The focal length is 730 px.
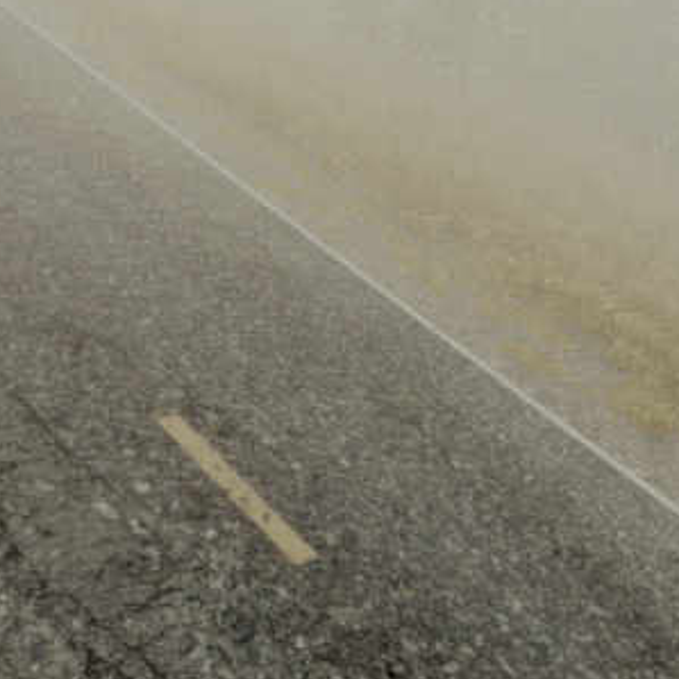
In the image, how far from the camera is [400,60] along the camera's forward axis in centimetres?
2195

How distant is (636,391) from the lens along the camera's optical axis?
837 cm

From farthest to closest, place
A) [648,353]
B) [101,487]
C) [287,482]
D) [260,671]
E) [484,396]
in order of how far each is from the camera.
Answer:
1. [648,353]
2. [484,396]
3. [287,482]
4. [101,487]
5. [260,671]

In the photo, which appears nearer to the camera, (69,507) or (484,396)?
(69,507)

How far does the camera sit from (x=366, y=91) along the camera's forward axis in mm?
17202

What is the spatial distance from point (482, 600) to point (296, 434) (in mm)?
1835

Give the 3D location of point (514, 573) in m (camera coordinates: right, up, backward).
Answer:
(1.24, -1.64, -4.90)

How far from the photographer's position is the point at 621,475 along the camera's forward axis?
21.6 ft

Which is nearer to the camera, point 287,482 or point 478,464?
point 287,482

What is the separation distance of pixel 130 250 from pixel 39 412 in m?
2.56

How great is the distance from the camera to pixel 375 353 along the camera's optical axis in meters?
7.03

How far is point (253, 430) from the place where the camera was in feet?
17.8

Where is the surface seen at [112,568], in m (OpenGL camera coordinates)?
(-1.19, -1.25, -4.08)

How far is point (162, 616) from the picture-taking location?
12.8 feet

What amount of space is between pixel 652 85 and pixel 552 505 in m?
21.7

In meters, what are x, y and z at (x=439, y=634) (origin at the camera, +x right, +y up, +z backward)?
(0.62, -1.78, -4.26)

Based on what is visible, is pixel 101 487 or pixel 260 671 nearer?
pixel 260 671

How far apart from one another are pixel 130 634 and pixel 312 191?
814 centimetres

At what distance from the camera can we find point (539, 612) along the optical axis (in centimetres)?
465

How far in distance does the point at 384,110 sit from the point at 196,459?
13.6 metres

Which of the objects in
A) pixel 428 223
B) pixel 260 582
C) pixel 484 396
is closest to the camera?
pixel 260 582

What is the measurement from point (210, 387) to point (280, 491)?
3.83ft

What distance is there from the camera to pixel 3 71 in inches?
406
